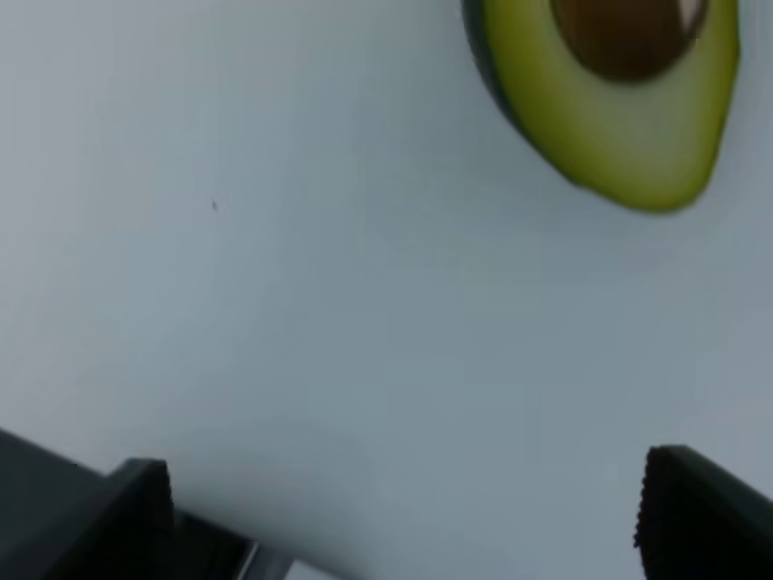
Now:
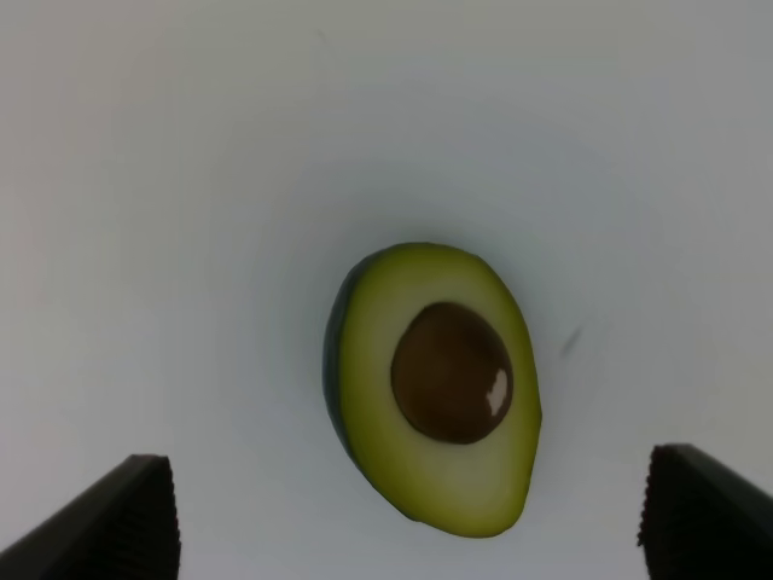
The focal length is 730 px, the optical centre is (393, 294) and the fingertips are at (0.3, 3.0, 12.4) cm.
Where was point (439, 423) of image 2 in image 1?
[611, 48]
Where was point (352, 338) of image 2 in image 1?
out of view
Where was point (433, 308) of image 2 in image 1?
out of view
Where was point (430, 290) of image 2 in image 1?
out of view
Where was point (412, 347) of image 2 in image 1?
out of view
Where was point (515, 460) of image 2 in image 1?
[705, 112]
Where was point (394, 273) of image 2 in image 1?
out of view
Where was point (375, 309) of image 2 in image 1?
out of view
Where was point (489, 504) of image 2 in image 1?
[668, 168]
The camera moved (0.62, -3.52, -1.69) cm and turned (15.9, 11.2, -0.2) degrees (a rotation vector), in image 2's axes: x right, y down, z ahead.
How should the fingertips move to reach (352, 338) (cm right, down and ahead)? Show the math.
Same point in image 1: out of view, so can't triangulate
Depth by eye ≈ 19.2 cm
Right of the camera = (x - centre x) × depth / focal length = (352 - 393) × 19.2 / 730 = -1.1 cm
Down from the camera = (y - centre y) × depth / focal length = (338 - 294) × 19.2 / 730 = 1.2 cm
Offset = (right, down, depth) - fingertips = (-1.1, 1.2, 19.2) - (0.3, 3.0, 12.4) = (-1.4, -1.8, 6.8) cm
If I closed now, would that point be between the fingertips? no
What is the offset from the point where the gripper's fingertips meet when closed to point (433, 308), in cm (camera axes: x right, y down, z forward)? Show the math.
Same point in image 1: out of view, so can't triangulate
Depth by eye ≈ 20.0 cm
Right of the camera = (x - centre x) × depth / focal length = (433 - 393) × 20.0 / 730 = 1.1 cm
Down from the camera = (y - centre y) × depth / focal length = (308 - 294) × 20.0 / 730 = 0.4 cm
Offset = (right, down, depth) - fingertips = (1.1, 0.4, 20.0) - (0.3, 3.0, 12.4) = (0.8, -2.6, 7.6) cm
If I closed now, would that point be between the fingertips? no
